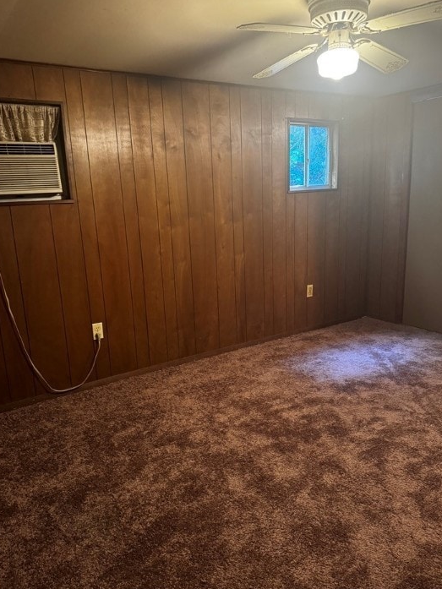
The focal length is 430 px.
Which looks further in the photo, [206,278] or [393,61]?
[206,278]

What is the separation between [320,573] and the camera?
1.55 meters

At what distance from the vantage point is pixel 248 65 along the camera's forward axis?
2811mm

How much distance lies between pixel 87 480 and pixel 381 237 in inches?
137

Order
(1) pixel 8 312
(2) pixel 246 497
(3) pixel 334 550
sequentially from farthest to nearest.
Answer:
(1) pixel 8 312 → (2) pixel 246 497 → (3) pixel 334 550

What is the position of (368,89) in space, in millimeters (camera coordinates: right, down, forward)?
(1277, -1765, 3738)

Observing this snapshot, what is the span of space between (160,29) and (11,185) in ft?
4.19

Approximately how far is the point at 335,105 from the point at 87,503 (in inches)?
146

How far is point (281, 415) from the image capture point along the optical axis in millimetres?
2634

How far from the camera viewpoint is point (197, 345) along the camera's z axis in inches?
141

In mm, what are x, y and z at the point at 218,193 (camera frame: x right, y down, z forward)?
(-20, -801, 3448)

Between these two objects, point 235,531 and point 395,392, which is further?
point 395,392

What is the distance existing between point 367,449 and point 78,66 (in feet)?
9.24

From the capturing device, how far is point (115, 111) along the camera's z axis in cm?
291

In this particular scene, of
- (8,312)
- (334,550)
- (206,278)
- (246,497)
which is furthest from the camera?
(206,278)

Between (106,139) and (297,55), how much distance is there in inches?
55.0

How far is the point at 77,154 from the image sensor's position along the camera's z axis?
9.26ft

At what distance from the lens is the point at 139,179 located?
3.07 metres

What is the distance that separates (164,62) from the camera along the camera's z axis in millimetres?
2682

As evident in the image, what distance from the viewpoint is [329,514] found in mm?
1827

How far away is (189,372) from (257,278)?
1.04 m

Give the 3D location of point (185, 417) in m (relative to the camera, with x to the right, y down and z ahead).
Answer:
(-0.22, 0.75, 2.67)

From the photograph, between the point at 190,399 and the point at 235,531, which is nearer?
the point at 235,531
